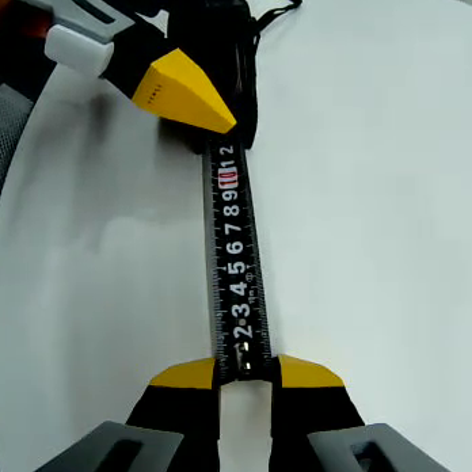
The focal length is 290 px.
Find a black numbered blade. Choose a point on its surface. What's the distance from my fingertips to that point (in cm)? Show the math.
Where the fingertips would meet: pixel (255, 347), depth ≈ 12.5 cm
Black numbered blade: pixel (242, 345), depth ≈ 11.0 cm
Ahead = object depth − fingertip depth = 11.0 − 12.5 = -1.5 cm
Right of the fingertips ≈ -0.6 cm
Down from the fingertips ≈ -0.9 cm
Straight-line distance = √(ahead² + right² + down²) = √((-1.5)² + (-0.6)² + (-0.9)²) = 1.8 cm
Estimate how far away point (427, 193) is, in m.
0.156
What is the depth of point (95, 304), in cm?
14.0
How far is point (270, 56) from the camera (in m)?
0.211
